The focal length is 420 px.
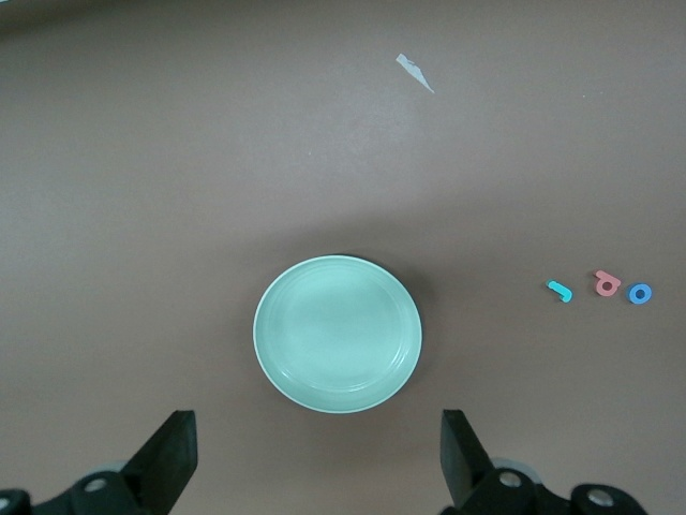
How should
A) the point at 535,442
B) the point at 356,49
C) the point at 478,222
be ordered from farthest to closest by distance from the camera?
the point at 535,442 > the point at 478,222 > the point at 356,49

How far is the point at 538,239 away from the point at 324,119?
281 mm

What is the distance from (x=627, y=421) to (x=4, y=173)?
0.819m

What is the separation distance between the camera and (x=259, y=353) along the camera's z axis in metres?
0.488

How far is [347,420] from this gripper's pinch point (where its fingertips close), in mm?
395

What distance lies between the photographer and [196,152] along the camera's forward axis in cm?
47.4

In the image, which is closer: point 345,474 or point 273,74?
point 273,74

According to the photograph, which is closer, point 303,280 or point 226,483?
point 303,280

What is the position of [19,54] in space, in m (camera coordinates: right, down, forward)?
(-0.363, -0.231, 0.460)

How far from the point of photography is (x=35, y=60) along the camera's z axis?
0.461 m

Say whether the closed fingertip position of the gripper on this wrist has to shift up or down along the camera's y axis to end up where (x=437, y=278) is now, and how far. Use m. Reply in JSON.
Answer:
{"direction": "up", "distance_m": 0.043}

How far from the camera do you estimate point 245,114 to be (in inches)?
18.25

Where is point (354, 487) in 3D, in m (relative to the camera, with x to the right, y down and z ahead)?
(0.011, 0.301, 0.553)

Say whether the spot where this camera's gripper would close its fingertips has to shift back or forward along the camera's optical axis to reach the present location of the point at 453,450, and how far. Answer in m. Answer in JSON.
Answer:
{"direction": "back", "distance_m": 0.033}

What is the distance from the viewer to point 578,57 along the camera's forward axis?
43.9 cm

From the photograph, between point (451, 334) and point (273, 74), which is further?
point (451, 334)

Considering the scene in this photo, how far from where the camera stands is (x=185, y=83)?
46.0 centimetres

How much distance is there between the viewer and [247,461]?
0.552 m

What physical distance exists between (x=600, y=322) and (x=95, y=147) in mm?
630

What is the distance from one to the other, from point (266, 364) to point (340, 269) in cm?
14.3

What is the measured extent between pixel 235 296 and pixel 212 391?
132mm

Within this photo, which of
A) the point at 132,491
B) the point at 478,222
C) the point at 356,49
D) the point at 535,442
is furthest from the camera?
the point at 535,442

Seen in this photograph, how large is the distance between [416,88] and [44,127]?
427mm

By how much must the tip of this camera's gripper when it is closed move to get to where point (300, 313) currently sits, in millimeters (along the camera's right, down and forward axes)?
(-44, 0, 334)

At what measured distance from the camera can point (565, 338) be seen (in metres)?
0.501

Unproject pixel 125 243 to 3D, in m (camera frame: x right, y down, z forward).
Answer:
(-0.266, -0.023, 0.498)

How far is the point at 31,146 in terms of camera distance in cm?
48.0
